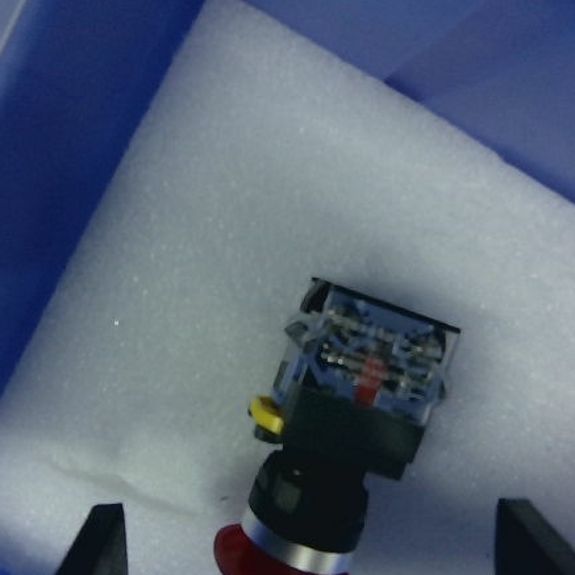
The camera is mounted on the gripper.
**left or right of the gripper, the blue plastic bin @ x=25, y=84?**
Left.

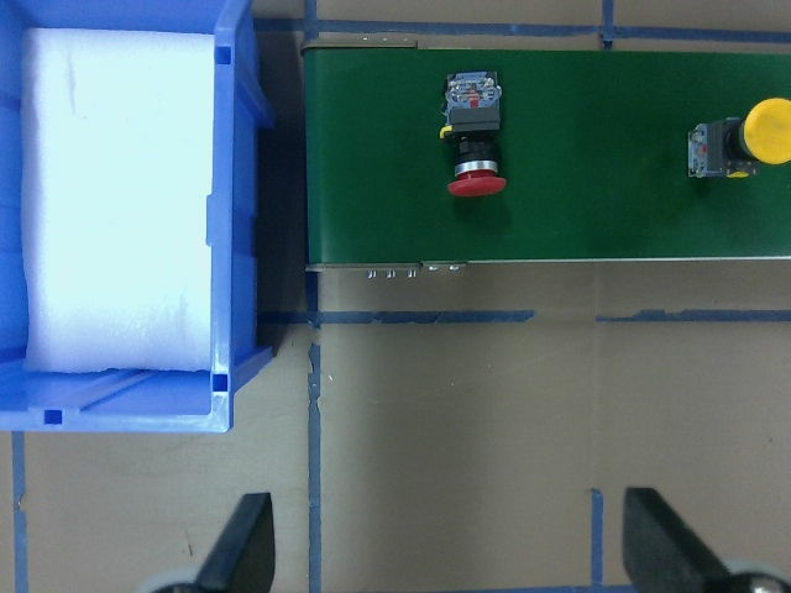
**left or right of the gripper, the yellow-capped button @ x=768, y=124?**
Right.

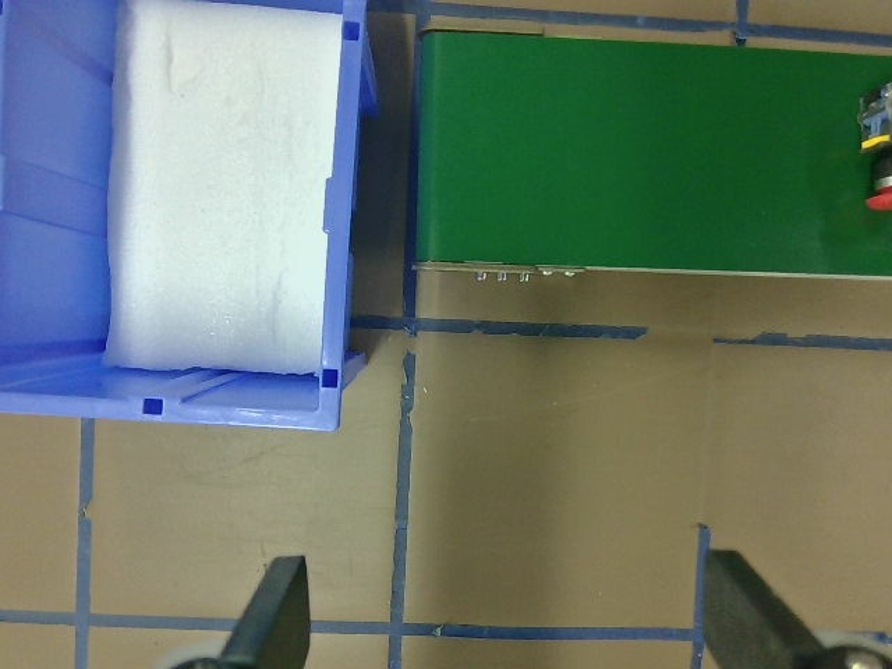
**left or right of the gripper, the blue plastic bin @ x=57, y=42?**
Left.

